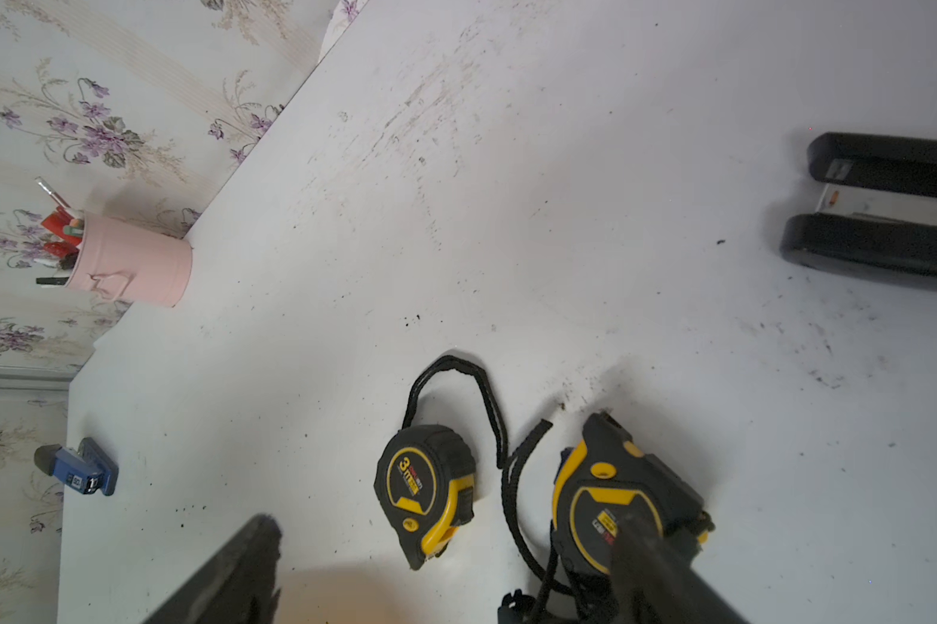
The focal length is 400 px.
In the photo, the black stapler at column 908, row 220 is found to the right of the gripper.
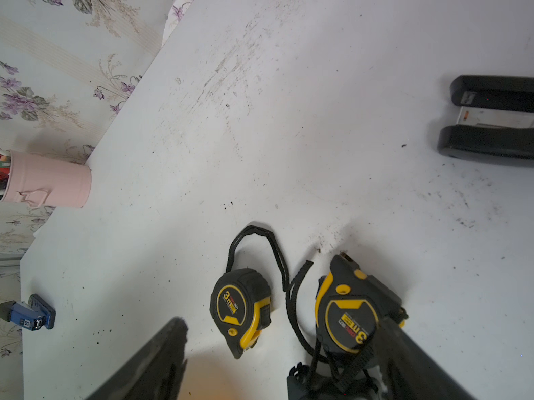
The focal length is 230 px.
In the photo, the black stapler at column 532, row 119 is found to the right of the gripper.
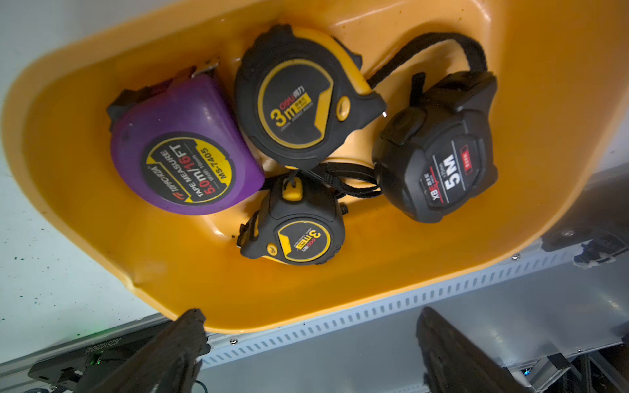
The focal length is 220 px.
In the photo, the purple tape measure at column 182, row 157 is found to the left of the gripper.
